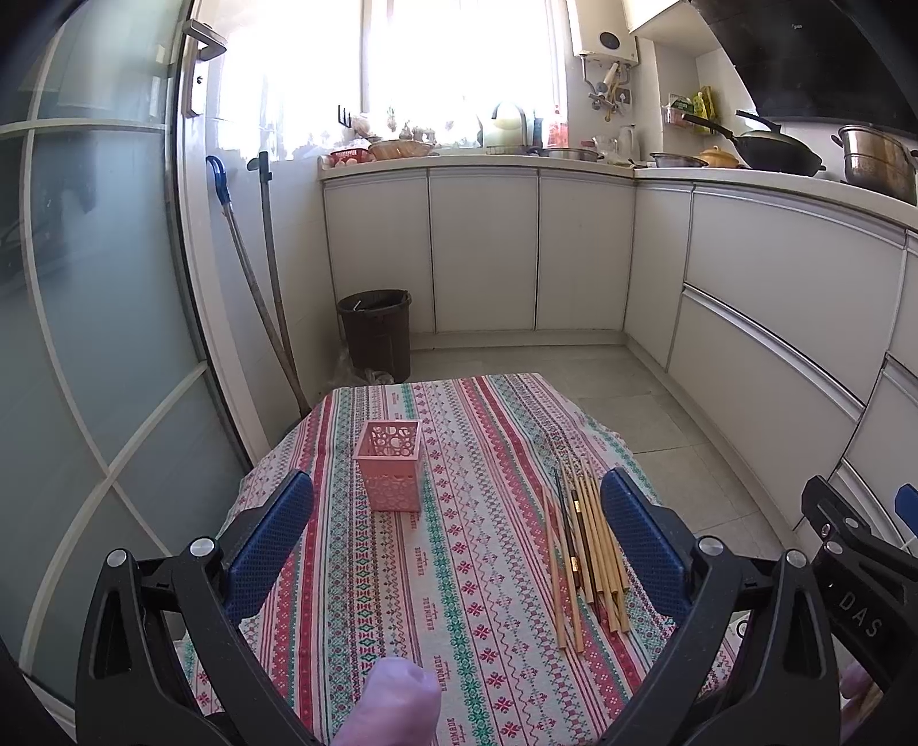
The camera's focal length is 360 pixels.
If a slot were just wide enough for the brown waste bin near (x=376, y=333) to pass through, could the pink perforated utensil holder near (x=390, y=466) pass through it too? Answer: yes
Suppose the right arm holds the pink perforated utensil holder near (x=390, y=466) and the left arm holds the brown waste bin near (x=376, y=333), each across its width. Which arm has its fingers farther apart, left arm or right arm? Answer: left arm
